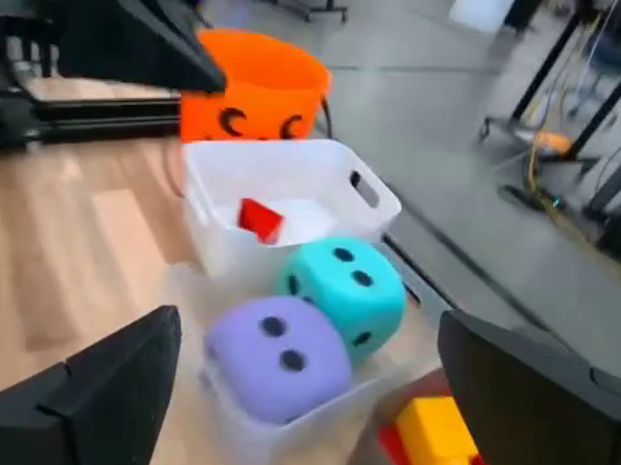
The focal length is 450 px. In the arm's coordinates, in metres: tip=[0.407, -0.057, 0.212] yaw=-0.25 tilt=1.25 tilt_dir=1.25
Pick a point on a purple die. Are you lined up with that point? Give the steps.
Purple die: pixel (276, 351)
Where the gripper would land, going straight down: below the image
Error right in the image: about 0.022 m
Error up in the image: about 0.104 m
Image right, in the arm's axes = (cos(yaw), sin(yaw)) = (cos(-0.25), sin(-0.25)) = (0.969, -0.247)
Image up, in the arm's axes = (-sin(yaw), cos(yaw)) = (0.247, 0.969)
Move = error right * image right + error up * image up = 0.022 * (0.969, -0.247) + 0.104 * (0.247, 0.969) = (0.047, 0.095) m
New position = tip + move = (0.407, -0.057) + (0.047, 0.095) = (0.454, 0.038) m
Length of the move = sqrt(0.047^2 + 0.095^2) = 0.106 m
Lined up (within 0.02 m)? 0.106 >= 0.02, so no
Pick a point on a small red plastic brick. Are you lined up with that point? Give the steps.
Small red plastic brick: pixel (261, 220)
Where the gripper would land, going straight down: below the image
Error right in the image: about 0.018 m
Error up in the image: about 0.302 m
Image right, in the arm's axes = (cos(yaw), sin(yaw)) = (cos(-0.25), sin(-0.25)) = (0.969, -0.247)
Image up, in the arm's axes = (-sin(yaw), cos(yaw)) = (0.247, 0.969)
Move = error right * image right + error up * image up = 0.018 * (0.969, -0.247) + 0.302 * (0.247, 0.969) = (0.092, 0.288) m
New position = tip + move = (0.407, -0.057) + (0.092, 0.288) = (0.499, 0.231) m
Length of the move = sqrt(0.092^2 + 0.288^2) = 0.302 m
Lined up (within 0.02 m)? 0.302 >= 0.02, so no
